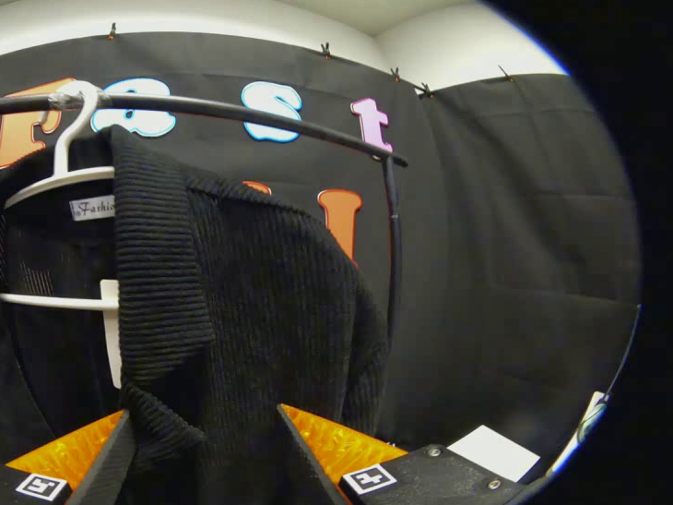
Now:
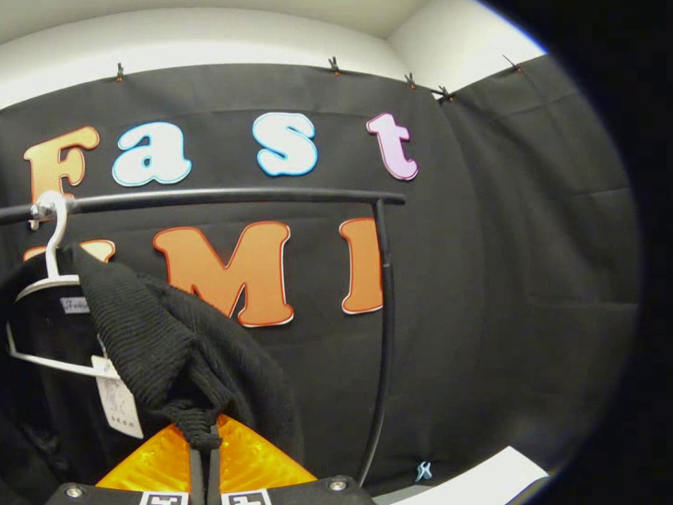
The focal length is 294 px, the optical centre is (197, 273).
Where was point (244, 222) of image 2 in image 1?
hidden
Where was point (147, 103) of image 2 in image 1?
[136, 61]
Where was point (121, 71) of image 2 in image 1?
[114, 30]
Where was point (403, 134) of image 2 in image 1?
[383, 119]
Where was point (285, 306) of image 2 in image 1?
hidden
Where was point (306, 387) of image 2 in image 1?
hidden
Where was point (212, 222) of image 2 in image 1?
hidden
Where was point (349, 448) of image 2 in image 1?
hidden
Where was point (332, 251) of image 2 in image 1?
[311, 219]
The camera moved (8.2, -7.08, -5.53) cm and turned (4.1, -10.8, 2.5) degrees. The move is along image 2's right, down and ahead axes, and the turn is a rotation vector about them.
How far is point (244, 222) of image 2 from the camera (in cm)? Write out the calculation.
Same point in image 1: hidden, so can't triangulate
Depth ≈ 82.6 cm
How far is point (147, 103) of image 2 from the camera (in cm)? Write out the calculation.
Same point in image 1: (136, 61)
Lens distortion: too large to triangulate
Depth ≈ 87.0 cm
